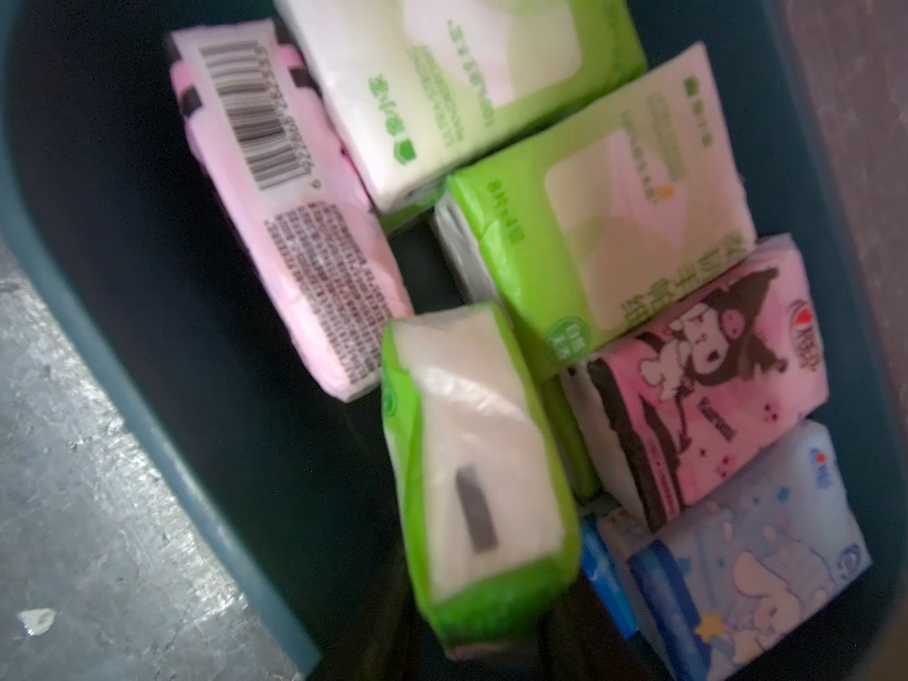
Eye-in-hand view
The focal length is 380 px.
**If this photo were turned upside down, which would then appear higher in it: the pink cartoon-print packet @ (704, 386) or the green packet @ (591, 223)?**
The pink cartoon-print packet

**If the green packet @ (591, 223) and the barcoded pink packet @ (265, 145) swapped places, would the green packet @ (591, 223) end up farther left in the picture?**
Yes

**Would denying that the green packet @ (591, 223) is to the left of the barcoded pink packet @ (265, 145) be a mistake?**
No

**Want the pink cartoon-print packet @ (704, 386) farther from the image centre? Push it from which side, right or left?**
Left

